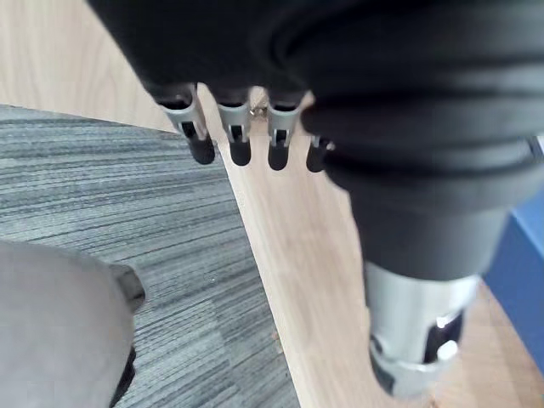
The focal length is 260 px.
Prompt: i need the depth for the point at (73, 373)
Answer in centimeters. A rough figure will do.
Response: Depth: 6 cm.

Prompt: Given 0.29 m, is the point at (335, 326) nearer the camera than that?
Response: no

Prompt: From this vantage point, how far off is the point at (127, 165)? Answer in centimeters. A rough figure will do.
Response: 47 cm from the camera.

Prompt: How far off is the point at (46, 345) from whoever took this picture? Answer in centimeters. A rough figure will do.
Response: Around 6 cm.

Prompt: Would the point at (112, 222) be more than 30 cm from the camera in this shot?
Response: yes

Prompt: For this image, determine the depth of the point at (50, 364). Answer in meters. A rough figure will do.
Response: Somewhere near 0.06 m.

